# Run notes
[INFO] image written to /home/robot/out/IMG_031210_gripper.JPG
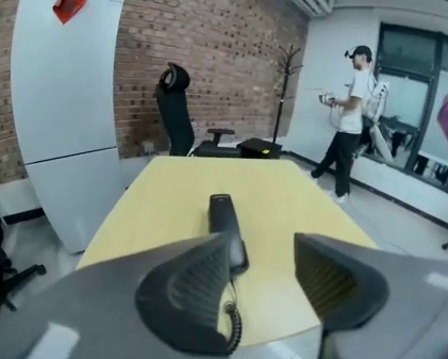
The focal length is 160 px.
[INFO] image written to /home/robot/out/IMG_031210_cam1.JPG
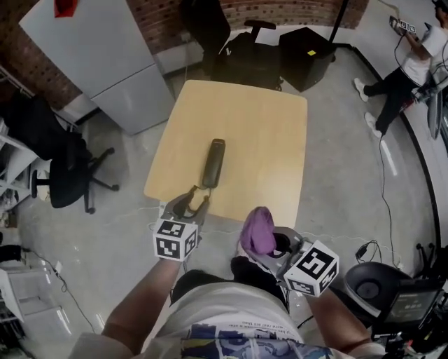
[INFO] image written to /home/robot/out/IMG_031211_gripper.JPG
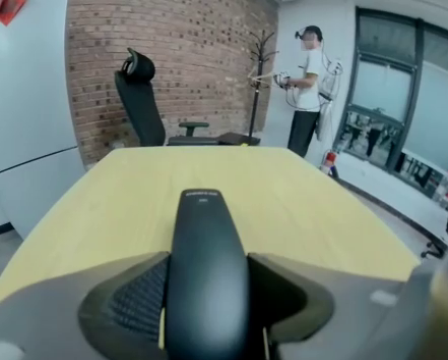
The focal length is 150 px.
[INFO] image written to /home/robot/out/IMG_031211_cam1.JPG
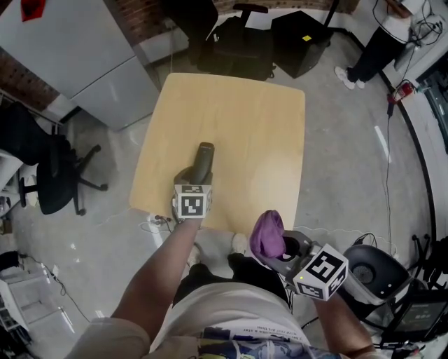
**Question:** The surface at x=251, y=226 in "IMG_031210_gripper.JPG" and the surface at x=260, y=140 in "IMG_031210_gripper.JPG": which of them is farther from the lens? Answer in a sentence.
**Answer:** I'd go with the surface at x=260, y=140 in "IMG_031210_gripper.JPG".

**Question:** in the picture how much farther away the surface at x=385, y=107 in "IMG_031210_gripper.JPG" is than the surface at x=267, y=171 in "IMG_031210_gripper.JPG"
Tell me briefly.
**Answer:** 0.81 m, approximately.

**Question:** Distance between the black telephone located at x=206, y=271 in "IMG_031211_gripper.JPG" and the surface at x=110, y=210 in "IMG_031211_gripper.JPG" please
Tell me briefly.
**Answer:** Around 0.19 m, point to point.

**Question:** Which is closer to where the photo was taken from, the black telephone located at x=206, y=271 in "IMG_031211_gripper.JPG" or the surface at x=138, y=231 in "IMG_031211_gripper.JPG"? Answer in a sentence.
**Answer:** The black telephone located at x=206, y=271 in "IMG_031211_gripper.JPG" is closest.

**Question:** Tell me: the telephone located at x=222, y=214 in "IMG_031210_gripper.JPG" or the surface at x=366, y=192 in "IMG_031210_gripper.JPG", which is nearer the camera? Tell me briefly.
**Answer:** Closer: the telephone located at x=222, y=214 in "IMG_031210_gripper.JPG"

